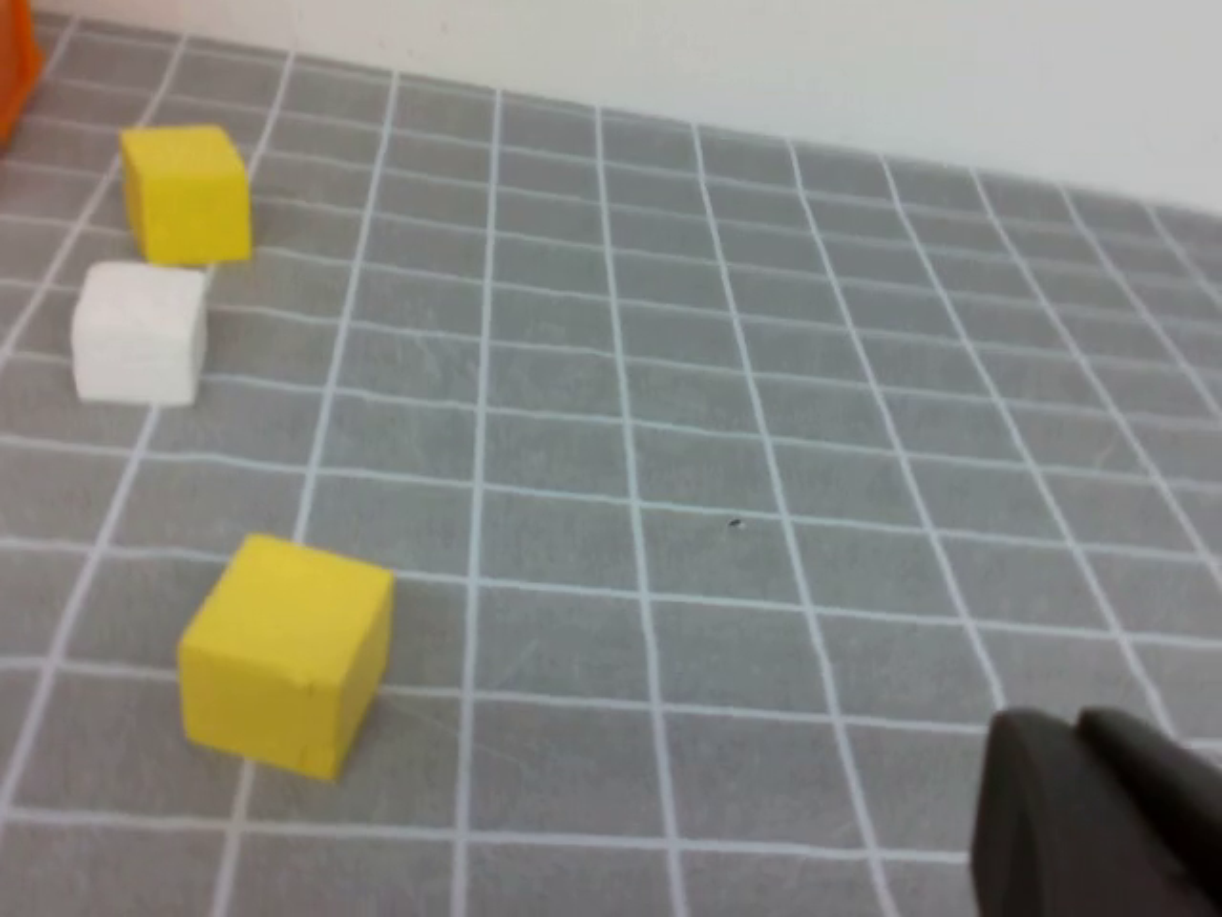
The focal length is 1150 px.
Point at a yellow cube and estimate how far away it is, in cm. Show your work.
Pixel: (281, 650)
Opposite edges: (251, 756), (313, 550)
Apparent size = sqrt((313 - 251)^2 + (756 - 550)^2) = 215 px
Actual size: about 4.8 cm
Distance = focal length * actual size / apparent size = 1150 * 4.8 / 215 = 25.7 cm
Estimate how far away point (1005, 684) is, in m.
0.325
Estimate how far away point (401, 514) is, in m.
0.330
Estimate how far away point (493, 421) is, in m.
0.370
